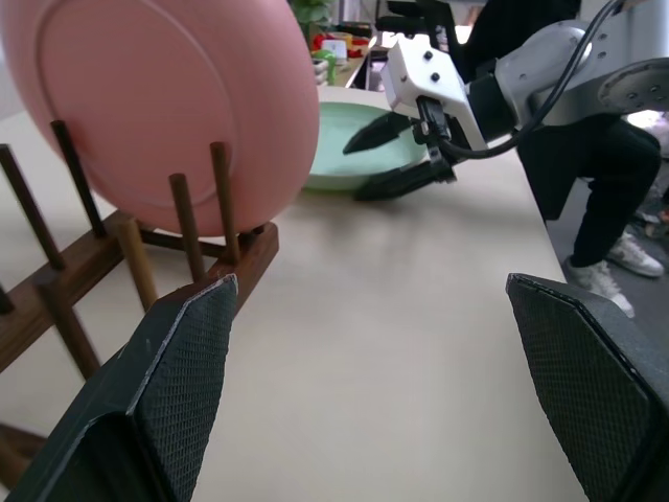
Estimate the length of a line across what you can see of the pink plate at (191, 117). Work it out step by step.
True size ≈ 16.1 cm
Edge pixels: (32, 117), (318, 117)
Size in pixels = 318 - 32 = 286 px
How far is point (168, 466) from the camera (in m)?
0.063
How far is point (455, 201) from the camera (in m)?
0.386
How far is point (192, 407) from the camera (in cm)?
7.3
